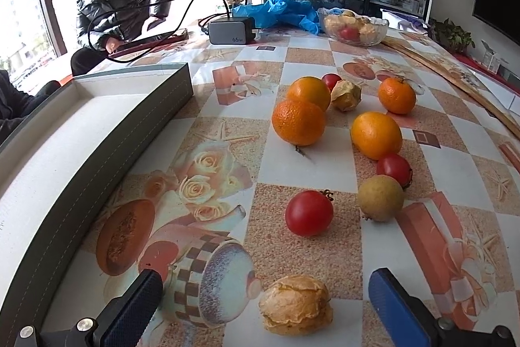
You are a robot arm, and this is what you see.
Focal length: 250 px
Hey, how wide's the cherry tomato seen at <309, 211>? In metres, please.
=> About 0.024 metres across.
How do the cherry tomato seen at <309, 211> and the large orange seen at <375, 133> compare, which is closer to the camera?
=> Looks like the cherry tomato.
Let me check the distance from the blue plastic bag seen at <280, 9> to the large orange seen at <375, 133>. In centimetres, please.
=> 33.5 centimetres or so.
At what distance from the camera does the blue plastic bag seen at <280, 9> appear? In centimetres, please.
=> Approximately 31.9 centimetres.
